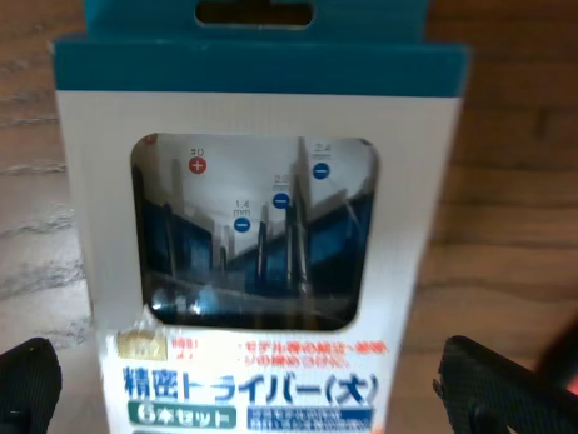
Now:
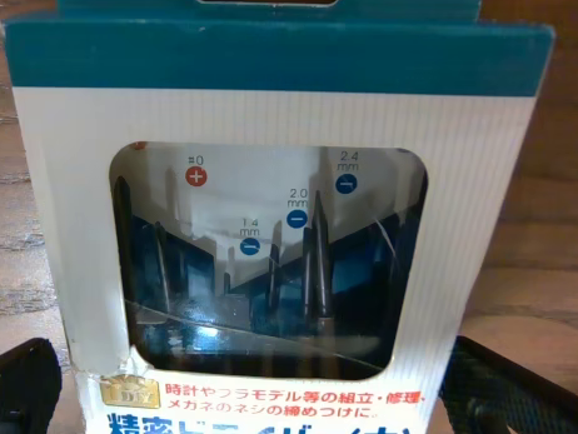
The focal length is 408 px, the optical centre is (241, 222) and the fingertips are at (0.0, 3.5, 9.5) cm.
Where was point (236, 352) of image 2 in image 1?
[231, 311]
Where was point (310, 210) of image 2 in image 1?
[292, 193]
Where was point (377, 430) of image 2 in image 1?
[349, 377]
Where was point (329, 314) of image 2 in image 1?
[308, 280]
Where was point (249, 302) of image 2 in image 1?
[242, 270]
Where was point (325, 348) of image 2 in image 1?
[305, 307]
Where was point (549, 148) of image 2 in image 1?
[486, 141]
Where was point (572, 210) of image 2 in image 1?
[509, 194]
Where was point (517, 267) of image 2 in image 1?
[466, 243]
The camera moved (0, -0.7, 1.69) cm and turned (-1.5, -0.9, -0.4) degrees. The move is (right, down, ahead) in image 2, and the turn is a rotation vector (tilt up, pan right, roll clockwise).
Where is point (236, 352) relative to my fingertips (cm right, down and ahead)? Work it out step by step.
Same point in image 1: (231, 311)
Lens distortion: small
Corrected for the turn = (231, 311) rotated by (1.5, 0.9, 0.4) degrees = (237, 300)
Disparity in y = 300 - 352 = -52 px
Pixels from centre = 300 - 222 = 78 px
Depth = (focal length * move down - pixels from centre * move ahead) / disparity = (408 * (-0.7) - 78 * 1.69) / (-52) = (-285.6 - 131.82) / (-52) = -417.42 / (-52) = 8.0 cm
Right of the camera = (x - centre x) * depth / focal length = (236 - 241) * 8.0 / 408 = -0.1 cm
Down from the camera = (y - centre y) * depth / focal length = (352 - 222) * 8.0 / 408 = 2.5 cm
Offset = (right, down, depth) - fingertips = (-0.1, 2.5, 8.0) - (0.0, 3.5, 9.5) = (-0.1, -1.0, -1.5) cm
Between the fingers? maybe
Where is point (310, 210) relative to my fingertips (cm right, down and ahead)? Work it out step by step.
Same point in image 1: (292, 193)
Lens distortion: small
Corrected for the turn = (292, 193) rotated by (1.5, 0.9, 0.4) degrees = (299, 183)
Disparity in y = 183 - 210 = -27 px
Pixels from centre = 183 - 222 = -39 px
Depth = (focal length * move down - pixels from centre * move ahead) / disparity = (408 * (-0.7) - (-39) * 1.69) / (-27) = (-285.6 - (-65.91)) / (-27) = -219.69 / (-27) = 8.1 cm
Right of the camera = (x - centre x) * depth / focal length = (310 - 241) * 8.1 / 408 = 1.4 cm
Down from the camera = (y - centre y) * depth / focal length = (210 - 222) * 8.1 / 408 = -0.2 cm
Offset = (right, down, depth) - fingertips = (1.4, -0.2, 8.1) - (0.0, 3.5, 9.5) = (1.4, -3.7, -1.4) cm
Between the fingers? no
